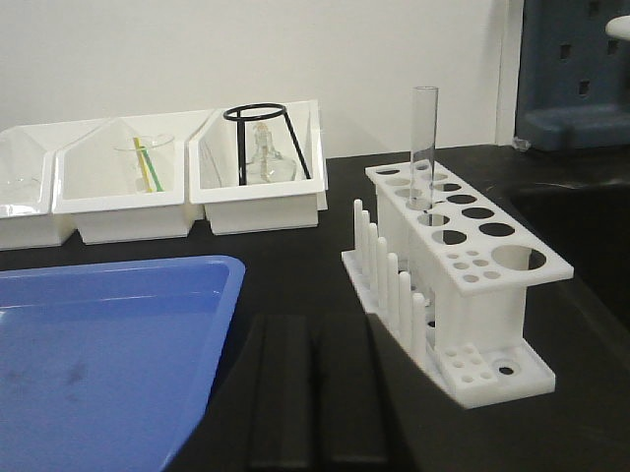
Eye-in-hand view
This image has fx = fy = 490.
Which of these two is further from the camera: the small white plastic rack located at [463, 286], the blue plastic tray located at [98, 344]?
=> blue plastic tray
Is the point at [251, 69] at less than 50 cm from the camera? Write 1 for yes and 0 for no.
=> 0
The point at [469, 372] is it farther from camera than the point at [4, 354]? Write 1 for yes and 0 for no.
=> 0
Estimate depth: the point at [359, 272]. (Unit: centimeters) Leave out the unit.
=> 47.8
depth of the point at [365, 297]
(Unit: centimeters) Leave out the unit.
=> 43.9
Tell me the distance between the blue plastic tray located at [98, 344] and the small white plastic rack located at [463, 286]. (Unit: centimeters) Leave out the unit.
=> 30.9
